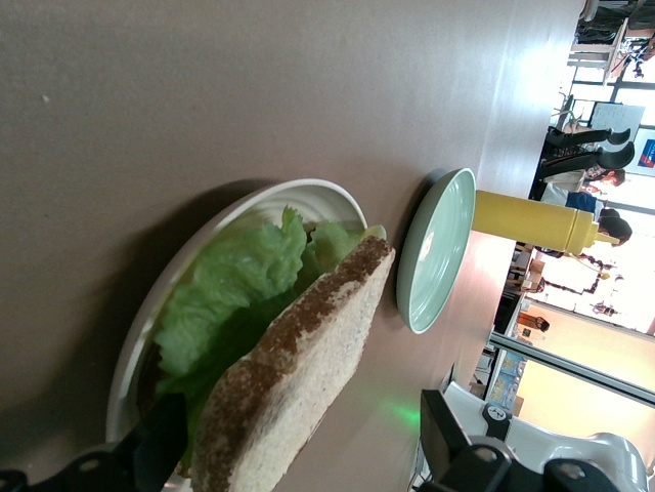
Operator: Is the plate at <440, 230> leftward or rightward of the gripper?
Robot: Right.
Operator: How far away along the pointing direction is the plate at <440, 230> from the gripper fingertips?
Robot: Approximately 0.346 metres.
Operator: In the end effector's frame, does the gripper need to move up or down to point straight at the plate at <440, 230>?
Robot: Up.
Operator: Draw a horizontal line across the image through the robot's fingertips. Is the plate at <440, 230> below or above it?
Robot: Above.
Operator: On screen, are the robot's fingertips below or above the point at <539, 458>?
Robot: Above.
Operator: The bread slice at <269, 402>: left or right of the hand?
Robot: Left.
